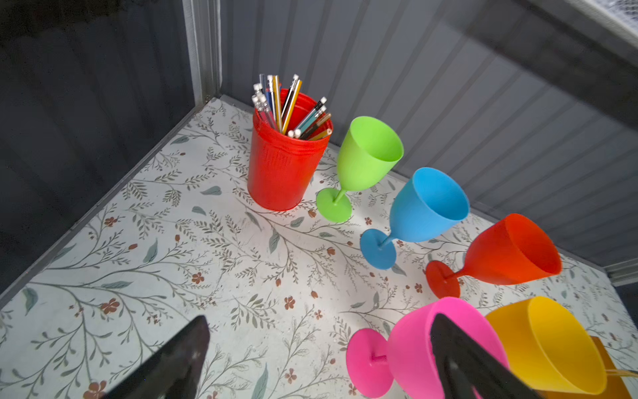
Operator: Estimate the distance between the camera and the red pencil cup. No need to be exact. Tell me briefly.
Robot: About 30 centimeters.
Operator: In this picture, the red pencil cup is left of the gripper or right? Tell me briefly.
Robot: Left, no doubt.
